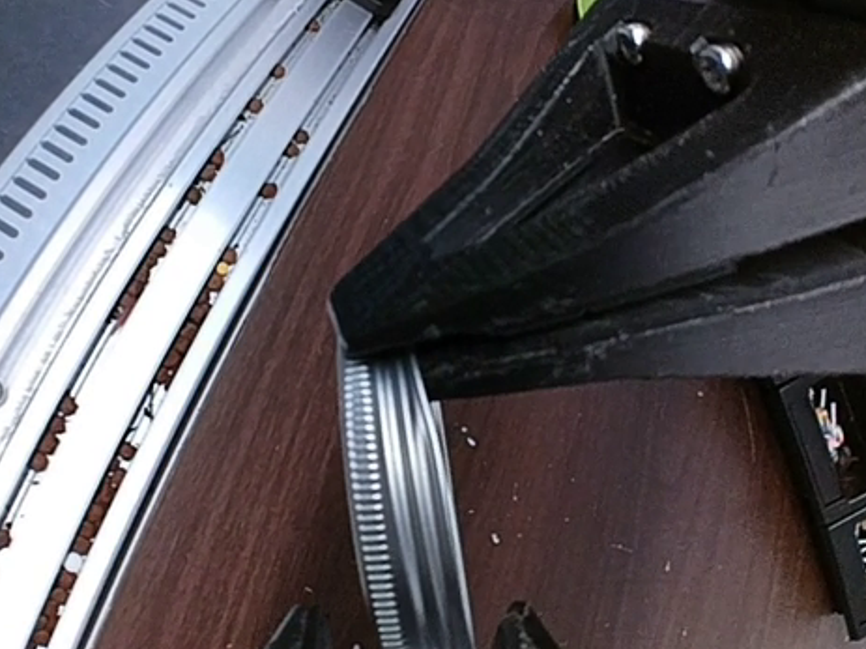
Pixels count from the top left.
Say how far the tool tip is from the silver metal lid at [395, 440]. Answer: around 0.040 meters
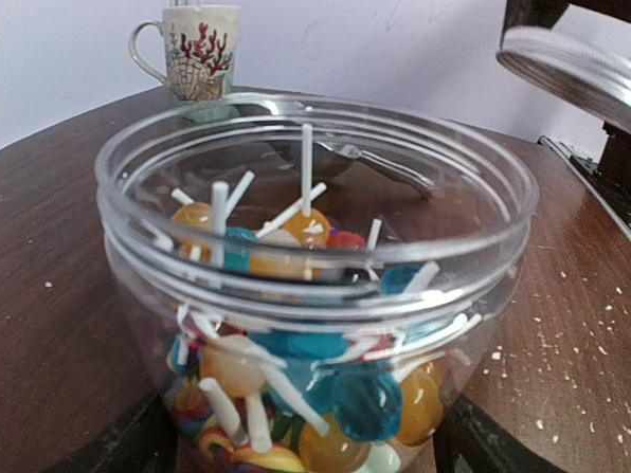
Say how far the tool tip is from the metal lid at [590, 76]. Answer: around 0.135 meters
